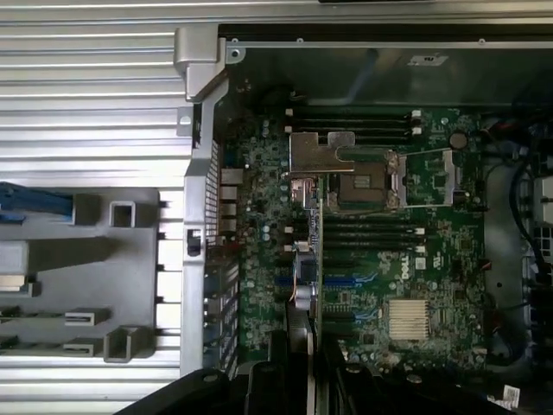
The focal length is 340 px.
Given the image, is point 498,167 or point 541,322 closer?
point 541,322

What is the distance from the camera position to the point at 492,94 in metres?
0.360

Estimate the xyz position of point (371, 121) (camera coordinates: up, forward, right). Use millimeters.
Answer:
(107, 401, 114)

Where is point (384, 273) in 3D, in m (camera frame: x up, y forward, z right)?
(-0.072, 0.393, 0.127)

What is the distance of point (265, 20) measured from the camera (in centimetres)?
44.0

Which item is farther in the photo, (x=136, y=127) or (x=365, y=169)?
(x=136, y=127)

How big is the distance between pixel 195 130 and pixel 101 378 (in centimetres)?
34.0

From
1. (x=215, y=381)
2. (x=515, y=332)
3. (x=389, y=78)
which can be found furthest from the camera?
(x=515, y=332)

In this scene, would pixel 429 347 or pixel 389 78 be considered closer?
pixel 389 78

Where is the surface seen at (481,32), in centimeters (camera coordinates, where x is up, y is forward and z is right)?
(13.9, 26.0, 15.9)

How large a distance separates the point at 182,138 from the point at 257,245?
168 mm

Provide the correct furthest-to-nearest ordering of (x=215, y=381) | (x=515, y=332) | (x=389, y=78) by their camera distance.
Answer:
(x=515, y=332), (x=389, y=78), (x=215, y=381)

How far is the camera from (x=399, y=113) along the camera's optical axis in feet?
1.312

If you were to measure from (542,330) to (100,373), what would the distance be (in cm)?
49.2

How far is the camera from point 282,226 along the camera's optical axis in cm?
39.7

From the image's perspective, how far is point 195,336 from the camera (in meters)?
0.246

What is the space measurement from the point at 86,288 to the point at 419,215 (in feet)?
1.352

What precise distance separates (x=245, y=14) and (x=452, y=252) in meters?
0.394

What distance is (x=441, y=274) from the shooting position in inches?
15.41

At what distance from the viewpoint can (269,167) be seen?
0.404 metres

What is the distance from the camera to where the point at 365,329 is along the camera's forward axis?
1.279 feet

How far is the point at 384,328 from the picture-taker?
0.390 metres

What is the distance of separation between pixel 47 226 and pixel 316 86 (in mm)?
368
